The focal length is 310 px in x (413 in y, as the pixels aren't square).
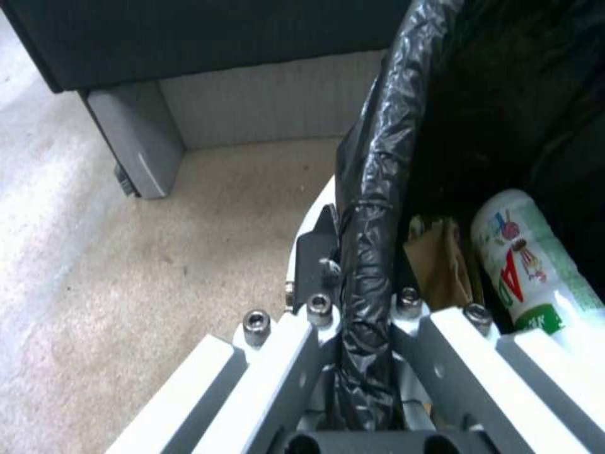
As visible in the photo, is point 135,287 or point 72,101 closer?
point 135,287

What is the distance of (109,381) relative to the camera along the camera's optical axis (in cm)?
42.1

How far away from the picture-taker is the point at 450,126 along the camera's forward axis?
179mm

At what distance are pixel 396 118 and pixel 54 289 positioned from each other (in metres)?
0.634

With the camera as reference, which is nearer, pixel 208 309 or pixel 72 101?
pixel 208 309

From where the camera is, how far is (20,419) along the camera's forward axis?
40.8 cm

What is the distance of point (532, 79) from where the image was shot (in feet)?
0.500

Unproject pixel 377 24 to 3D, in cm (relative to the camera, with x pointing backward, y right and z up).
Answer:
(-37.5, 9.4, 18.9)

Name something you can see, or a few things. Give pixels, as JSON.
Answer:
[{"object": "brown paper scrap", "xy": [442, 268]}, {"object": "green label", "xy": [543, 318]}]

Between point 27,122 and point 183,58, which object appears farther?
point 27,122

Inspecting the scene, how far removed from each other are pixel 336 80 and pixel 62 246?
1.837ft

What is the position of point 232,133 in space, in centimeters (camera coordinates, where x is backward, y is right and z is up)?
(-64.3, -14.3, 15.1)

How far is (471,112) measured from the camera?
0.171 meters

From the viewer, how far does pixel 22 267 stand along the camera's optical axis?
559 millimetres

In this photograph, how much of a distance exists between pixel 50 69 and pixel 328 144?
0.468 metres

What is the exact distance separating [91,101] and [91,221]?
0.197 m

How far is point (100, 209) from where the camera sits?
619 mm

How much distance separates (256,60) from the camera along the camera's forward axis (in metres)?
0.423
